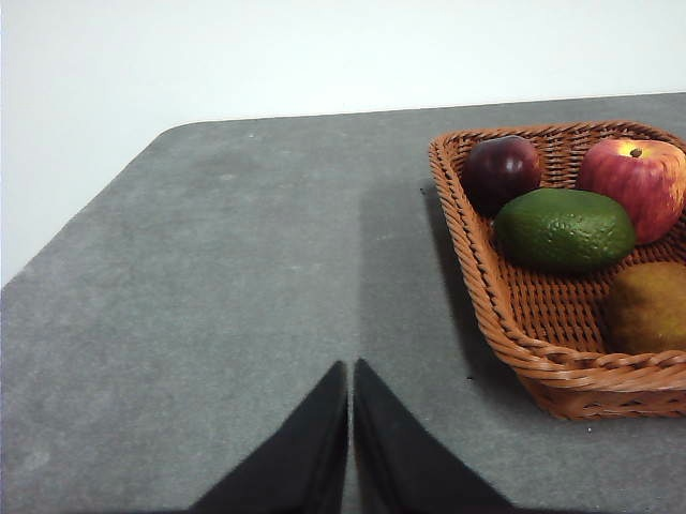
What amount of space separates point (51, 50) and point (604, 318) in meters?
0.73

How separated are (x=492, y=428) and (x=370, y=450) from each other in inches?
6.78

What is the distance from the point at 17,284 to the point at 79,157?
41.8 cm

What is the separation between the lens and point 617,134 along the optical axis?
41.1 centimetres

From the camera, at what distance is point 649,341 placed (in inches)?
9.62

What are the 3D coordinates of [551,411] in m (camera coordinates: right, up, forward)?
(0.099, -0.076, 0.241)

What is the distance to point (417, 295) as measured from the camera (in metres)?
0.34

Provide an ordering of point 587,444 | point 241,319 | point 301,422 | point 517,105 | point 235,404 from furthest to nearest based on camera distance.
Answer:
point 517,105, point 241,319, point 235,404, point 587,444, point 301,422

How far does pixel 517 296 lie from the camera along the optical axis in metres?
0.31

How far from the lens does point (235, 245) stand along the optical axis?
0.41m

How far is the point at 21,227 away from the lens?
0.78 metres

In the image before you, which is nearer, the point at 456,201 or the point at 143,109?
the point at 456,201

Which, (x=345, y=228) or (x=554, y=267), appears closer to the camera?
(x=554, y=267)

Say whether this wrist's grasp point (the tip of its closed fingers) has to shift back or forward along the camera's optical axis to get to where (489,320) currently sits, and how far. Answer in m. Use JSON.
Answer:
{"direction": "forward", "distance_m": 0.097}

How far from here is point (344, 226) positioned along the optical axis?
42.5 cm

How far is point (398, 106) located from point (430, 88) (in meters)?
0.05

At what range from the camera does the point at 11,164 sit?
730 millimetres

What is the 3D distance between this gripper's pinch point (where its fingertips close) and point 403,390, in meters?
0.15

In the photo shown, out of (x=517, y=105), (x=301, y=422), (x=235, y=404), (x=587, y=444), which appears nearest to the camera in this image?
(x=301, y=422)

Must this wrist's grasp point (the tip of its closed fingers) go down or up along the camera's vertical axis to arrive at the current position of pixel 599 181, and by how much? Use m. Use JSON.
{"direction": "up", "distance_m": 0.081}

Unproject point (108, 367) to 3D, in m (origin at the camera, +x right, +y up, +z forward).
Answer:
(-0.146, -0.066, 0.294)

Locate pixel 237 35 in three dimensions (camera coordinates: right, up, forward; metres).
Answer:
(-0.151, 0.295, 0.649)

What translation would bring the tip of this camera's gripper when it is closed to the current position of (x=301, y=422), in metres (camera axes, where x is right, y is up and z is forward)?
(-0.010, -0.001, -0.033)

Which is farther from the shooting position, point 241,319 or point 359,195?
point 359,195

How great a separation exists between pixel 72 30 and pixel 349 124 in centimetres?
38.3

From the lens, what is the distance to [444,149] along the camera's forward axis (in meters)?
0.40

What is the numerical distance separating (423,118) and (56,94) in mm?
512
